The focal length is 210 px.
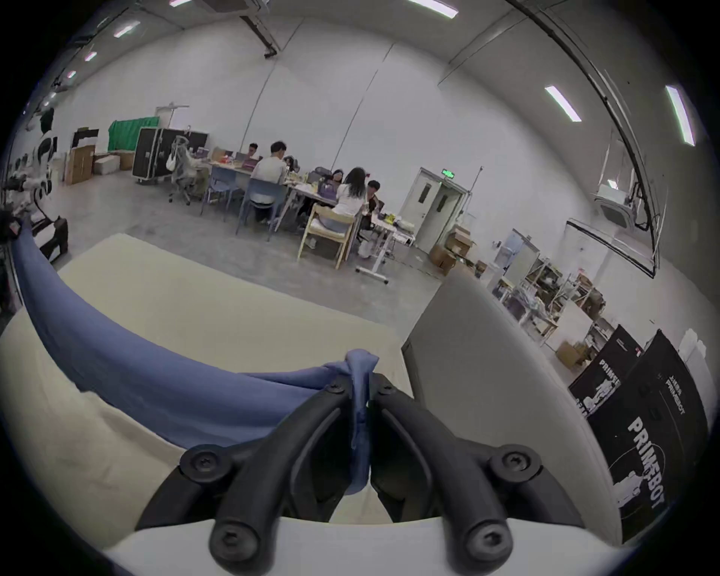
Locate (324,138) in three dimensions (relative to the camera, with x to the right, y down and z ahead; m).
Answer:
(-0.856, -3.632, 4.333)

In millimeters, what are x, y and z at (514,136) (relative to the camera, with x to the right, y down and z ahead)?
(4642, -4553, 4190)

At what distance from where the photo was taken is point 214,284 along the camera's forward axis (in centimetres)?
88.4

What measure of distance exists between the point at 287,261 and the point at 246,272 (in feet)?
2.006

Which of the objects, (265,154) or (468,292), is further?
(265,154)

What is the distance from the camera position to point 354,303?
219.8cm

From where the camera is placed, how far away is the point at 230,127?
3.843 metres

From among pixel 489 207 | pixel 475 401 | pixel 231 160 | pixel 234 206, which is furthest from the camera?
pixel 489 207

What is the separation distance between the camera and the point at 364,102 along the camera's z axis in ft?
12.817

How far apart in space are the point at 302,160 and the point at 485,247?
5.937m

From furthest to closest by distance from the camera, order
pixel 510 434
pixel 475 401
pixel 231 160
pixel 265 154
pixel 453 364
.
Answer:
pixel 265 154
pixel 231 160
pixel 453 364
pixel 475 401
pixel 510 434

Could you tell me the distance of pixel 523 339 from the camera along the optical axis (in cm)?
45.5

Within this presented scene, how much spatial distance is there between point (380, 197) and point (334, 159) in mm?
1517

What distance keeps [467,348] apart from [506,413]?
271mm

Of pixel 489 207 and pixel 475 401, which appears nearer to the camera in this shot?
pixel 475 401

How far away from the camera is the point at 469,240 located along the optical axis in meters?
5.171

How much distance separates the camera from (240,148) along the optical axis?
4.191 meters

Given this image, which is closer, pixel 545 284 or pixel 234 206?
pixel 234 206

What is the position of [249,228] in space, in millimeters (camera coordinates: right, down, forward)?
(-1599, -869, 2772)

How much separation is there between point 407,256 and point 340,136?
133.23 inches

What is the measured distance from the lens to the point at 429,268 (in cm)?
482.2

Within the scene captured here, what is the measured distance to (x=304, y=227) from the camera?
146.58 inches

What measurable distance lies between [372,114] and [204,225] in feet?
14.795
